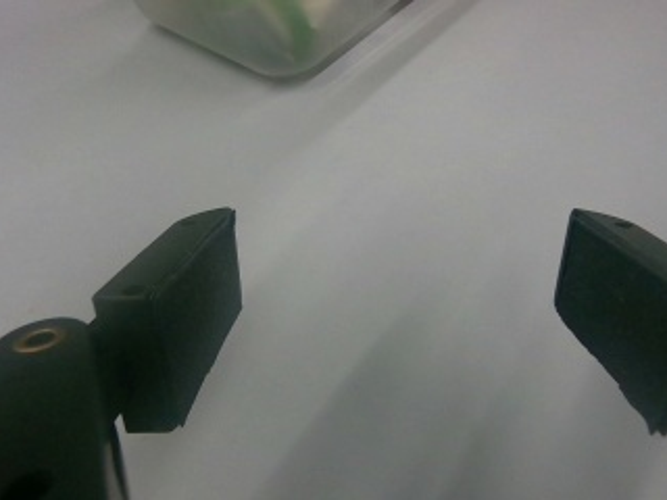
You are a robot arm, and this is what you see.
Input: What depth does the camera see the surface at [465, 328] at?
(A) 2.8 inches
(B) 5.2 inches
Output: B
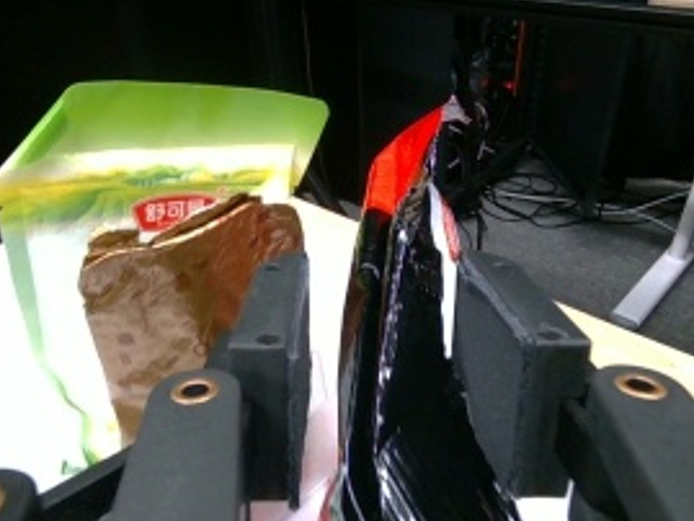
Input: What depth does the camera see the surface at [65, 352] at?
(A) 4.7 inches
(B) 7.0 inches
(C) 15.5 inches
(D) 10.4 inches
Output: D
